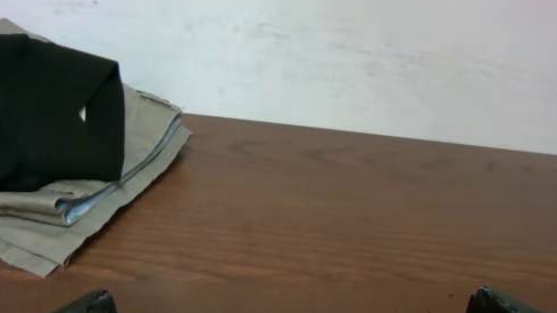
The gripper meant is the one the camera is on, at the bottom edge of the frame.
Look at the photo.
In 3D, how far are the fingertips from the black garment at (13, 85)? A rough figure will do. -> 0.36 meters, roughly.
